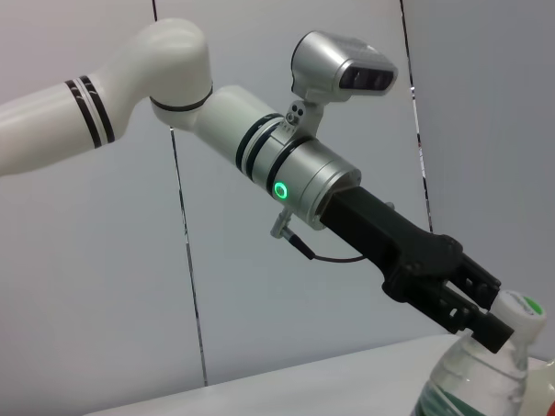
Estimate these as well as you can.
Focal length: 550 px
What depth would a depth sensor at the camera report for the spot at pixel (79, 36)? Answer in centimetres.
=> 80.2 centimetres
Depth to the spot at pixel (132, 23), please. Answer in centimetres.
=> 82.0 centimetres
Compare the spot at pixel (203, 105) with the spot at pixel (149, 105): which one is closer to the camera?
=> the spot at pixel (203, 105)
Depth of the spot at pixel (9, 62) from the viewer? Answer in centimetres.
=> 77.8 centimetres
